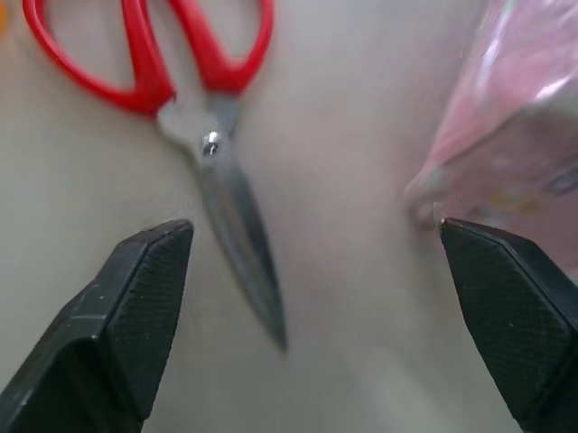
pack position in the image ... (507, 134)
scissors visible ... YES.
